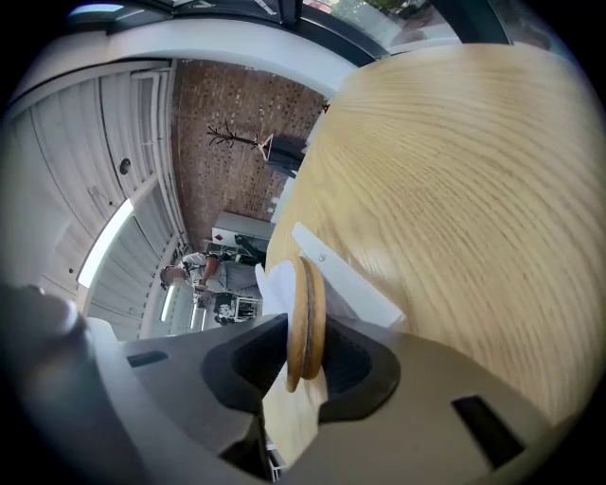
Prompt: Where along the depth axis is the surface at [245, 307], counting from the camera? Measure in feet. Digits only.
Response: 13.9

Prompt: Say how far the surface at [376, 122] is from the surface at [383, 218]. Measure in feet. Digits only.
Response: 0.3

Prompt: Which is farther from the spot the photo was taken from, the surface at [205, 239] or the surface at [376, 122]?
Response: surface at [205, 239]

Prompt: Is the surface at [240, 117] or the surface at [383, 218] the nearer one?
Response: surface at [383, 218]

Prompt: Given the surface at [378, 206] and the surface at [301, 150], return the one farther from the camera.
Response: surface at [301, 150]

